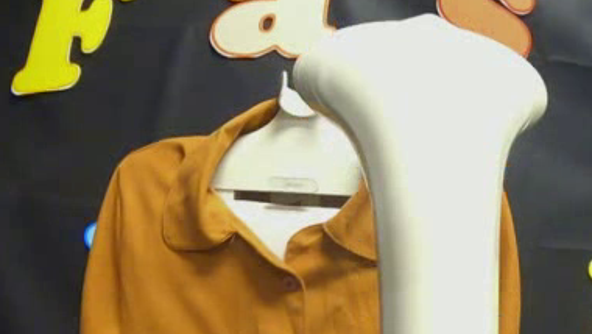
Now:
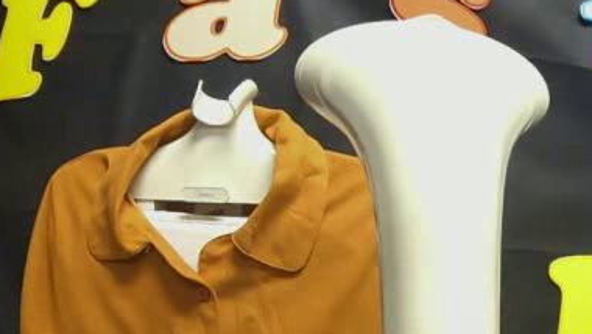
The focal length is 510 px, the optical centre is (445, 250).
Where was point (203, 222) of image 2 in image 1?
[288, 212]
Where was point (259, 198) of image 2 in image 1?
[351, 189]
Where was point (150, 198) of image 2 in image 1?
[230, 188]
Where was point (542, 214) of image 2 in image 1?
[581, 214]
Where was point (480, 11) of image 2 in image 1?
[524, 17]
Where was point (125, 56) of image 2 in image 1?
[170, 51]
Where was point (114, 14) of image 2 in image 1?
[157, 9]
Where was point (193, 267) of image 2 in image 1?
[281, 257]
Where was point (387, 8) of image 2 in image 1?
[433, 11]
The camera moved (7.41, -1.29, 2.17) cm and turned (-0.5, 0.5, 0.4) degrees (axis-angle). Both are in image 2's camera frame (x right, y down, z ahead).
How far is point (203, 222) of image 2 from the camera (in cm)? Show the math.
In image 1: (288, 212)
Lens distortion: too large to triangulate
Depth by eye ~ 43.0 cm
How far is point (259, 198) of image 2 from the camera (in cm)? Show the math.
In image 1: (351, 189)
Lens distortion: too large to triangulate
Depth by eye ~ 43.8 cm
